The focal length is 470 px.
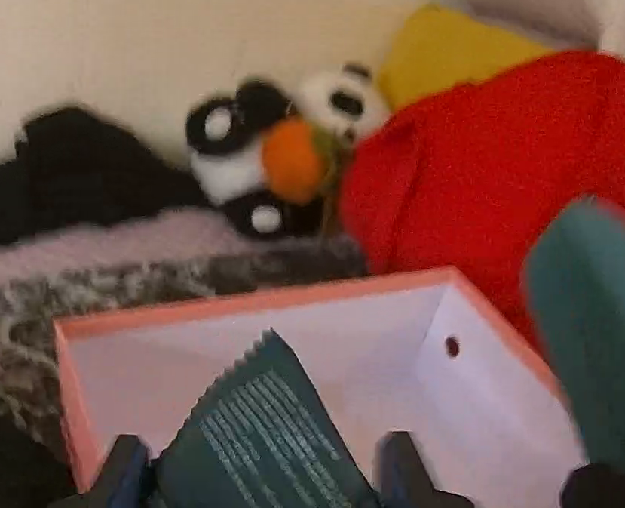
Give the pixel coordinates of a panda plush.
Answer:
(271,149)

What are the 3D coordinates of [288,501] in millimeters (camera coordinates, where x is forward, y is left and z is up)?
(94, 4, -52)

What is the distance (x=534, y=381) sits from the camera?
373 millimetres

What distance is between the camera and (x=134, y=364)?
314 mm

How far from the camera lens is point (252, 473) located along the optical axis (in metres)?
0.098

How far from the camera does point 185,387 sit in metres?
0.349

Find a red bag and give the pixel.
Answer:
(520, 171)

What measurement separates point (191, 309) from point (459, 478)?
0.296 m

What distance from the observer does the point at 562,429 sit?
1.137 feet

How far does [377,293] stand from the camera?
40.6 centimetres

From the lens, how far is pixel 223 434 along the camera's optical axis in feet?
0.337

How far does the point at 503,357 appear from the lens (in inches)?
15.94

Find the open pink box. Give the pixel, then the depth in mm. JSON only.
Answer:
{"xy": [241, 307], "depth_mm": 340}

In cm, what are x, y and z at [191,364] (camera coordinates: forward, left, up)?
(34.0, 8.8, -8.0)
